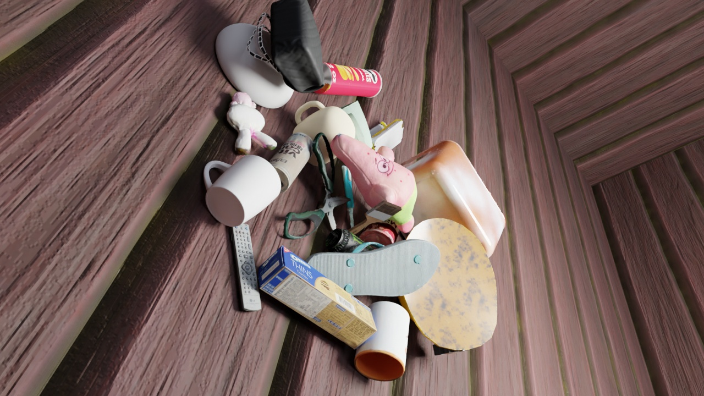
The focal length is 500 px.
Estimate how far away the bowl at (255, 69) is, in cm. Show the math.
Edge pixels: (226, 26), (274, 108)
Actual span ≈ 18.0 cm
Span in the image = sqrt((274 - 226)^2 + (108 - 26)^2) = 95 px
Distance from the camera = focal length * actual span / span in the image = 500 * 18.0 / 95 = 94.7 cm
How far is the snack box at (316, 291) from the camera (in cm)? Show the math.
Edge pixels: (264, 262), (372, 335)
Actual span ≈ 20.2 cm
Span in the image = sqrt((372 - 264)^2 + (335 - 262)^2) = 130 px
Distance from the camera = focal length * actual span / span in the image = 500 * 20.2 / 130 = 77.7 cm
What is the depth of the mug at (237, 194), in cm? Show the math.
Edge pixels: (206, 189), (281, 189)
Actual span ≈ 11.2 cm
Span in the image = 281 - 206 = 75 px
Distance from the camera = focal length * actual span / span in the image = 500 * 11.2 / 75 = 74.7 cm
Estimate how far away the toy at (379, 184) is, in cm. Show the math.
Edge pixels: (334, 136), (414, 224)
Actual span ≈ 22.3 cm
Span in the image = sqrt((414 - 334)^2 + (224 - 136)^2) = 119 px
Distance from the camera = focal length * actual span / span in the image = 500 * 22.3 / 119 = 93.7 cm
